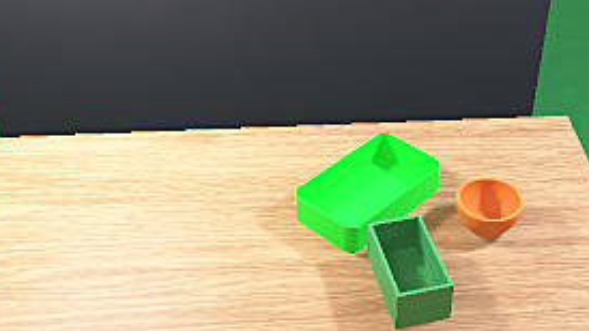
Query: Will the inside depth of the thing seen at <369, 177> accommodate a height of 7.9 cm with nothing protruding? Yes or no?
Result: No.
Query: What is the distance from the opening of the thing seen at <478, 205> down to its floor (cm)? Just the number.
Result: 4.1
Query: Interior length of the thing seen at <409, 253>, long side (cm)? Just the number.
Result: 10.9
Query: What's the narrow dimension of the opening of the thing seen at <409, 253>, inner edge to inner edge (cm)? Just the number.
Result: 5.6
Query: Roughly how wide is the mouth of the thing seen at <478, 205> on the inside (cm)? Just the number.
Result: 7.4
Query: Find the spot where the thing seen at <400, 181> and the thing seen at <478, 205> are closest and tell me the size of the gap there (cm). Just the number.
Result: 4.4
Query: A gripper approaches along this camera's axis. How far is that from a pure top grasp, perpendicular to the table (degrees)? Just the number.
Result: 51
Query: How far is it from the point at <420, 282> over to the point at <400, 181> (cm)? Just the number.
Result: 18.5
